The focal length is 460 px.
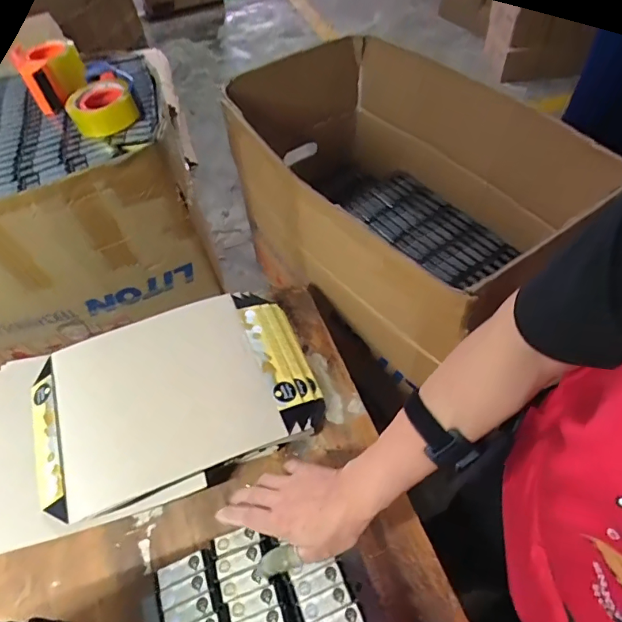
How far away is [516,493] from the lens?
1.558 ft

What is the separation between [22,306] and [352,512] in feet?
2.529

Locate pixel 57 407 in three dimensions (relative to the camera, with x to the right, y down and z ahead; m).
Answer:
(-0.327, 0.125, 0.596)

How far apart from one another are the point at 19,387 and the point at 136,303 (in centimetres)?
39.2

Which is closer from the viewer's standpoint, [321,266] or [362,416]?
[362,416]

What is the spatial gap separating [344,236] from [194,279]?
0.477 metres

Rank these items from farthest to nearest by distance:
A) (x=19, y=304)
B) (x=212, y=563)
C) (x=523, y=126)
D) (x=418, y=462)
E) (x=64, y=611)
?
(x=19, y=304), (x=523, y=126), (x=64, y=611), (x=212, y=563), (x=418, y=462)

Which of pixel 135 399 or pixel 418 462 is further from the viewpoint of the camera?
pixel 135 399

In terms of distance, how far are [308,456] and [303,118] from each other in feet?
3.063

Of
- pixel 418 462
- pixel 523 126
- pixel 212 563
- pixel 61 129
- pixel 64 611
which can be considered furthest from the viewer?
pixel 61 129

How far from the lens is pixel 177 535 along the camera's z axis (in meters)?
0.554

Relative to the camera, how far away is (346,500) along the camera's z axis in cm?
42.8

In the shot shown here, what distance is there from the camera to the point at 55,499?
1.766 ft

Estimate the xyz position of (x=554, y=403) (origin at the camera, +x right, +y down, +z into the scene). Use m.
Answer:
(0.219, 0.083, 0.416)

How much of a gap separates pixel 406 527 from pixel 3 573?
0.480 meters

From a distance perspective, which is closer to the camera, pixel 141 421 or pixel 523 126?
pixel 141 421

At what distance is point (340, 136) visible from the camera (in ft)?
4.051

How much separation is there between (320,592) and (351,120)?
1022 millimetres

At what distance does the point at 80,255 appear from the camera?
2.708ft

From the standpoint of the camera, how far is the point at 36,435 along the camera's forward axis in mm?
588

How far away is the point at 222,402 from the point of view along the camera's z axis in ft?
2.035

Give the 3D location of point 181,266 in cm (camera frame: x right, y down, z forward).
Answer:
(-27.3, -9.3, 97.1)

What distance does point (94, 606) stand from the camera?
51.5cm
